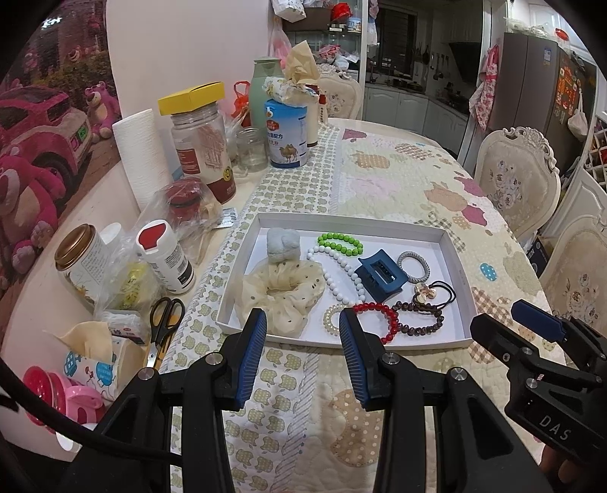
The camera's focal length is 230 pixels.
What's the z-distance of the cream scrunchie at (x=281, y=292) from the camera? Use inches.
11.4 in

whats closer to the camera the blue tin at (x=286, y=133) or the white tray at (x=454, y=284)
The white tray

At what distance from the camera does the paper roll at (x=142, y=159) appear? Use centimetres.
30.9 cm

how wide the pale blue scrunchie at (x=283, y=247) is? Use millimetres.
43 mm

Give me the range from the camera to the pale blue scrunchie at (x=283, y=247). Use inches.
11.7 in

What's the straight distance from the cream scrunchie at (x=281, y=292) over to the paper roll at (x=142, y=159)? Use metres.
0.328 m

